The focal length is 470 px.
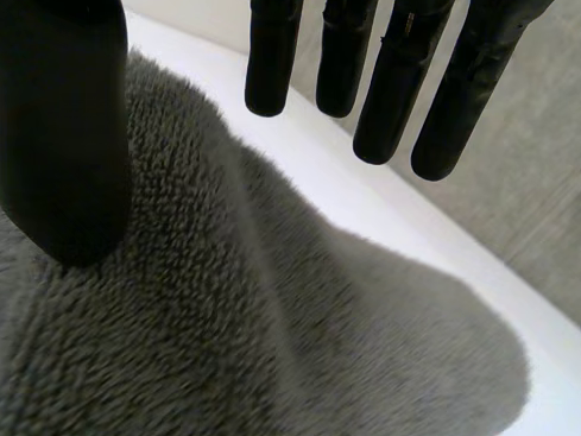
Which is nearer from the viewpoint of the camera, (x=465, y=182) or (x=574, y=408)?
(x=574, y=408)

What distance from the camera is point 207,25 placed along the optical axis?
2.515 feet

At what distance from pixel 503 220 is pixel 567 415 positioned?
0.299 m

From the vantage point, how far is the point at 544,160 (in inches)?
22.87

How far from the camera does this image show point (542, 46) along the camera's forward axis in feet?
1.915

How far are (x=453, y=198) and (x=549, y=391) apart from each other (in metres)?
0.323

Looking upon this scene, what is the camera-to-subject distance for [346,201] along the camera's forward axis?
474 mm

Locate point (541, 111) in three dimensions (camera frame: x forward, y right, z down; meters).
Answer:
(0.584, 0.307, -0.131)

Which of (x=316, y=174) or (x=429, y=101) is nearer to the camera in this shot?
(x=316, y=174)

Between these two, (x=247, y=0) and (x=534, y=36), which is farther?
(x=247, y=0)

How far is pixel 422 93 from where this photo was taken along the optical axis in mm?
677

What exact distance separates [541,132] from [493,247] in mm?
154

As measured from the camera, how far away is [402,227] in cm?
50.5

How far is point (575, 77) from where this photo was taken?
1.842ft

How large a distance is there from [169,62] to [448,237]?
389 millimetres

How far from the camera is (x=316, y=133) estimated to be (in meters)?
0.635

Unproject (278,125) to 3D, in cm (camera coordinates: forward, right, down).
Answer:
(56.9, -1.5, -11.2)

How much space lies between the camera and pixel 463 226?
0.640 metres

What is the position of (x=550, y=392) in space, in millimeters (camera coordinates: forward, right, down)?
(370, 203, 136)

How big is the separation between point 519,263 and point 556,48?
0.265 metres

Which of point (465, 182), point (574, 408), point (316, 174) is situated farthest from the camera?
point (465, 182)

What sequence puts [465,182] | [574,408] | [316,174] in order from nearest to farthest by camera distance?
[574,408], [316,174], [465,182]
